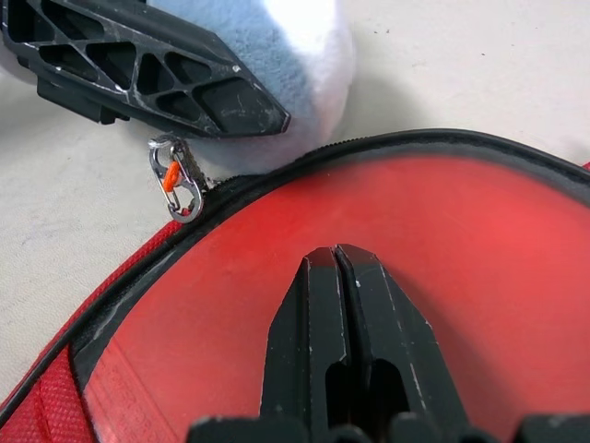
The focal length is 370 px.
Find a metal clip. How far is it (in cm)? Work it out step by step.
Pixel: (179, 152)
Endpoints: (162, 136), (195, 218)
Span in pixels = √((195 − 162)² + (218 − 136)²) = 88 px
True span ≈ 2.9 cm
Distance = focal length × true span ÷ span in pixels = 370 × 2.9 ÷ 88 = 12.2 cm
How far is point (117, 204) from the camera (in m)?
0.15
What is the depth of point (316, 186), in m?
0.12
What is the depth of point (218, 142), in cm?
11.7
